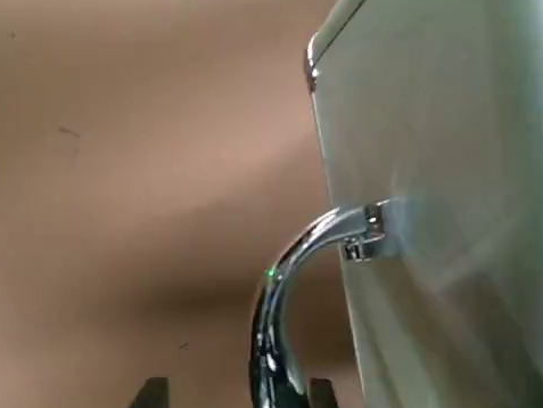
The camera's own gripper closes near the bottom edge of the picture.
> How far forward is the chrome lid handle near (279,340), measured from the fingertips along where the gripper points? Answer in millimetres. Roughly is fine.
5 mm more.
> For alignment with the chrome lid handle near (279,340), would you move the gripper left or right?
right
